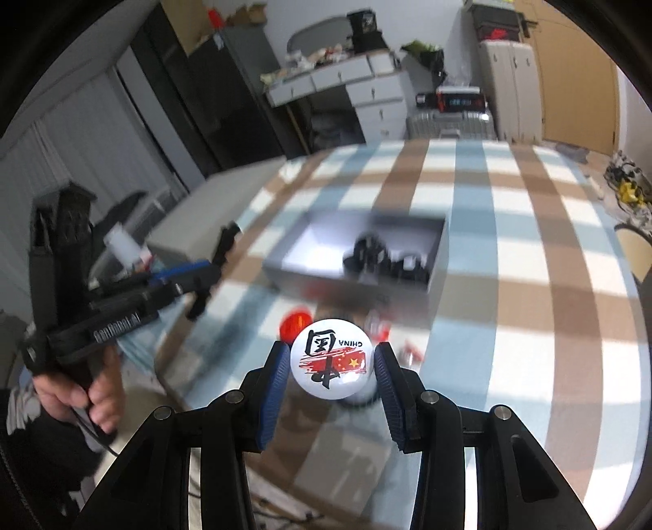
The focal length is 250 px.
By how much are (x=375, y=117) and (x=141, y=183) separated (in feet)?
9.033

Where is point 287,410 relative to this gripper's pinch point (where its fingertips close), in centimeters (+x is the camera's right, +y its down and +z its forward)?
(-4.5, 8.3, 8.3)

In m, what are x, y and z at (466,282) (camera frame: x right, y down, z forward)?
(0.139, -0.001, 0.236)

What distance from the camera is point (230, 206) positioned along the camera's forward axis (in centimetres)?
48.7

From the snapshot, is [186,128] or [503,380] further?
[186,128]

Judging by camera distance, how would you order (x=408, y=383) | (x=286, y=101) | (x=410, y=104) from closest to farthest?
(x=408, y=383)
(x=410, y=104)
(x=286, y=101)

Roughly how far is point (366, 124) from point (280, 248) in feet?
4.926

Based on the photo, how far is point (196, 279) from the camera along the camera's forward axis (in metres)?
0.167

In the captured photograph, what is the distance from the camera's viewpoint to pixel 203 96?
150.1cm

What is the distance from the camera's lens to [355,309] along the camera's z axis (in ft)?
0.812

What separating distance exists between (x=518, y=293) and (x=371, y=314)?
155 millimetres

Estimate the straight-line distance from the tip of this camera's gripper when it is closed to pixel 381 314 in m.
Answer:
0.113

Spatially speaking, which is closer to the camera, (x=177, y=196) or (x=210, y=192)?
(x=210, y=192)

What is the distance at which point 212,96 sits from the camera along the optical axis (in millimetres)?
1486

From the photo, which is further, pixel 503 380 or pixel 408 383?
pixel 503 380

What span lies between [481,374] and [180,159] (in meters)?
3.276

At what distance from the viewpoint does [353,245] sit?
32.0 centimetres

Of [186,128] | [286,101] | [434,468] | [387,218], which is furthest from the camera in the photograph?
[186,128]

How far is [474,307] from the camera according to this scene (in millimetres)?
216

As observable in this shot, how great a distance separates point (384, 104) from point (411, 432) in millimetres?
1635

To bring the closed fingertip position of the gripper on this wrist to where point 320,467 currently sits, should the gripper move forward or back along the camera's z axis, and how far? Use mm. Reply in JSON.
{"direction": "forward", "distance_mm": 38}

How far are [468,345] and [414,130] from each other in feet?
4.144

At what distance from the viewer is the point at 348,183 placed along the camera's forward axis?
45.8 cm

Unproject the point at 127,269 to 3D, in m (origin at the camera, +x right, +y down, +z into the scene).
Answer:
(-1.002, -0.068, 0.920)

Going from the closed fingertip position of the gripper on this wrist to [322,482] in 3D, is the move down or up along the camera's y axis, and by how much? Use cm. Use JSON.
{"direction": "down", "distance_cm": 12.5}

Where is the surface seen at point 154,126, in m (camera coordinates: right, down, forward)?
(-2.104, -1.842, 1.956)

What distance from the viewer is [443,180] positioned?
370 millimetres
